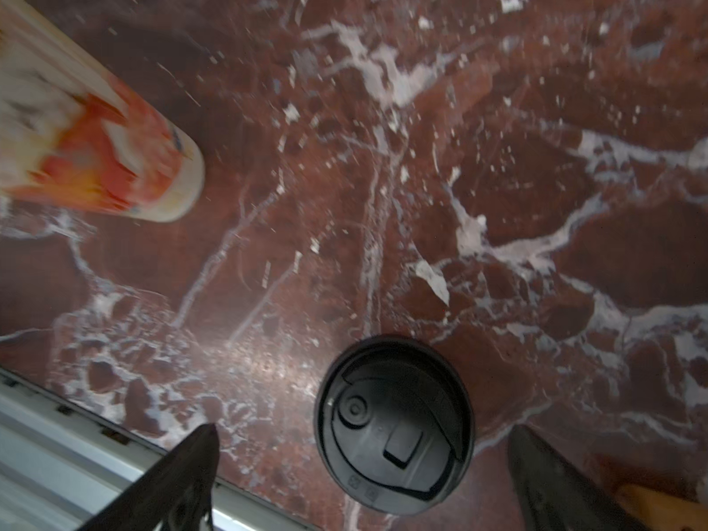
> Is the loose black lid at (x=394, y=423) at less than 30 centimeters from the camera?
yes
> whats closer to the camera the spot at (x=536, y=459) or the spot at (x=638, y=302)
the spot at (x=536, y=459)
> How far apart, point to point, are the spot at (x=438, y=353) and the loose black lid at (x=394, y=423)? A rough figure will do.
4 centimeters
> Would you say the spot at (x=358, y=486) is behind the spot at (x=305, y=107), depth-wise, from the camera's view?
no
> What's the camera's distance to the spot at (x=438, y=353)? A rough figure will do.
17 centimeters
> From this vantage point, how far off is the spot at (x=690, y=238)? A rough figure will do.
15 centimeters
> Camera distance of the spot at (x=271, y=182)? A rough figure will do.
19 centimeters
